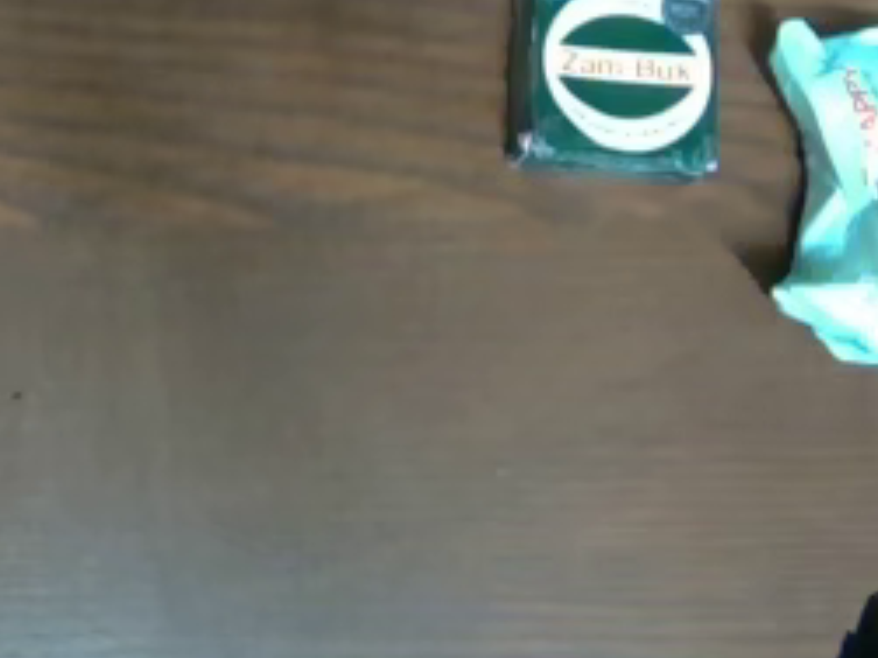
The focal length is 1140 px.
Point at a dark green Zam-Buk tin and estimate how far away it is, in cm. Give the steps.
Location: (610, 92)
Endpoints: (516, 69), (715, 78)
Apparent size = √((715 - 516)² + (78 - 69)²) = 199 px
Physical size ≈ 6.4 cm
Distance = focal length · physical size / apparent size = 1140 · 6.4 / 199 = 36.7 cm
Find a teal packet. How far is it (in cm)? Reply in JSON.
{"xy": [876, 85], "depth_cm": 36.9}
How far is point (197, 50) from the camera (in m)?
0.377
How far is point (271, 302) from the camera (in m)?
0.367
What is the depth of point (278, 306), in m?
0.367
